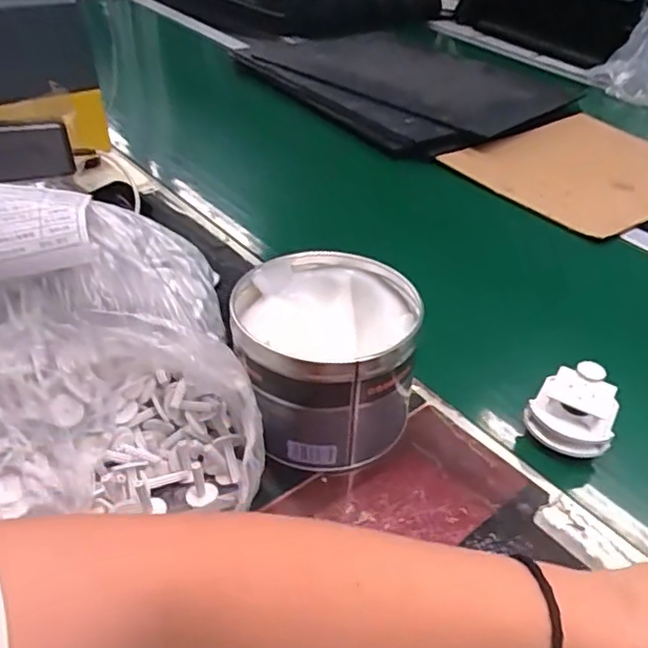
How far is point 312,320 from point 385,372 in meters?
0.10

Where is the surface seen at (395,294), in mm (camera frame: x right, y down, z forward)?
(54, -21, 455)

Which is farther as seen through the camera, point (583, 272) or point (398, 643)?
point (583, 272)

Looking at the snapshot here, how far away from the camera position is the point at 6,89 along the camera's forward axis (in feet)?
2.45

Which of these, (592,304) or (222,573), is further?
(592,304)

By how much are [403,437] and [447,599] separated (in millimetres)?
217

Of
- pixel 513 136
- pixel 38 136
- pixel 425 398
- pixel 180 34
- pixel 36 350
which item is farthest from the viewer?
pixel 180 34

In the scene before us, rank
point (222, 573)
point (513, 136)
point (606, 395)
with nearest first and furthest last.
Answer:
point (222, 573) → point (606, 395) → point (513, 136)

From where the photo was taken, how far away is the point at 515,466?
0.43 m

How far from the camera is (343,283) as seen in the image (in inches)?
18.35

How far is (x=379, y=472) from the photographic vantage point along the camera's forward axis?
0.43 m

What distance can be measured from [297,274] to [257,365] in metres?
0.10

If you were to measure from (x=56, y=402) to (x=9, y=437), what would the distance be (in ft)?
0.10

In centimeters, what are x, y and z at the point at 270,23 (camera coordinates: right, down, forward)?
(-11.6, -68.9, 150.1)

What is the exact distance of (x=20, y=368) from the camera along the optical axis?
392mm

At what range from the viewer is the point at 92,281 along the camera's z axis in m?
0.40

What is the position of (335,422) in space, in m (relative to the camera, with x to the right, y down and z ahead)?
(0.008, 0.065, 0.398)

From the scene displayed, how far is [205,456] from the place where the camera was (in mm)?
407

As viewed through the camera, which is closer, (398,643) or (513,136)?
(398,643)

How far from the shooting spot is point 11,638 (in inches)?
7.86

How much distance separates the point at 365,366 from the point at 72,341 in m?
0.18

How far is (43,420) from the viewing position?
38.8 cm

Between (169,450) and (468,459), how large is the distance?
0.695 feet
